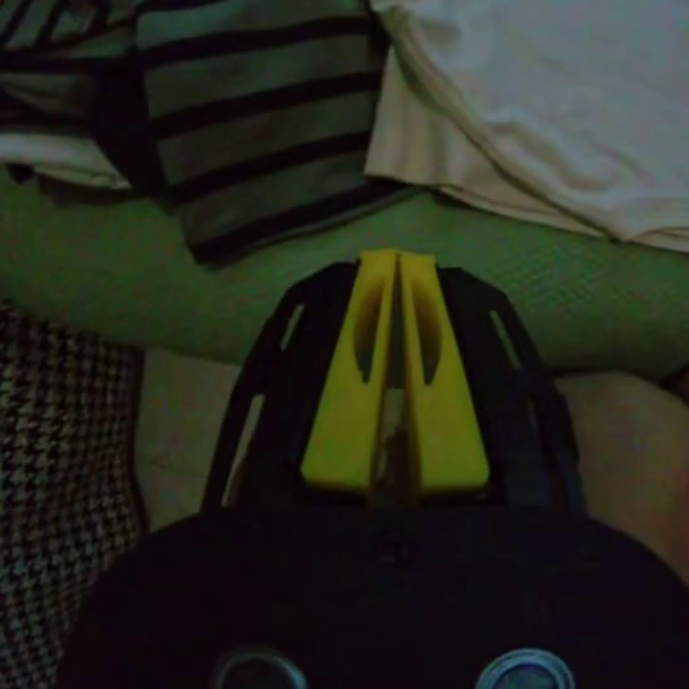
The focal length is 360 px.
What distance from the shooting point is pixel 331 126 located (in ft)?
0.77

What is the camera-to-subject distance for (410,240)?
10.34 inches

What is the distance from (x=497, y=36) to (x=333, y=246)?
10.30 inches

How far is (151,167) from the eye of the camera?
210mm

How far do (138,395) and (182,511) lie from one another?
0.31m

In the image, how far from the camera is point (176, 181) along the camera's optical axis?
21.5 cm

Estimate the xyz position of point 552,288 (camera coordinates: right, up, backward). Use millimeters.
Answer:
(160, 39, -244)

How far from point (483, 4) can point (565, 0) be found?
0.428 feet

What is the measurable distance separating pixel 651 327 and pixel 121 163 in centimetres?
44.4

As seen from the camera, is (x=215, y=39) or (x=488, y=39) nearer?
(x=215, y=39)

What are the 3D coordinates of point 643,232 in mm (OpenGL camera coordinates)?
(248, 85, -221)

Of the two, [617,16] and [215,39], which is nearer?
[215,39]

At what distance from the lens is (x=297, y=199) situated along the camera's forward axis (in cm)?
25.3

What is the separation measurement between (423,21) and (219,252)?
9.60 inches

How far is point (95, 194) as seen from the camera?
276mm

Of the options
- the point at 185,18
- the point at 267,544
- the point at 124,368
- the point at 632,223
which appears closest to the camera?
the point at 267,544

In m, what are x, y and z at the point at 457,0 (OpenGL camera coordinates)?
(0.099, 0.328, -0.229)

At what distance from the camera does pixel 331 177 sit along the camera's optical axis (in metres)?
0.25

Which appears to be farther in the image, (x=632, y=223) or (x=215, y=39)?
(x=632, y=223)

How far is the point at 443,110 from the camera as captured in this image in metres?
0.22

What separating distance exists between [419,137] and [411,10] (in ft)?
0.34

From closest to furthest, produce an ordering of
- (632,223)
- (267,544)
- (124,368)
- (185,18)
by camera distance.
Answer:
1. (267,544)
2. (185,18)
3. (632,223)
4. (124,368)

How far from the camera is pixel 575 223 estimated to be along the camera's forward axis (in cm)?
23.2
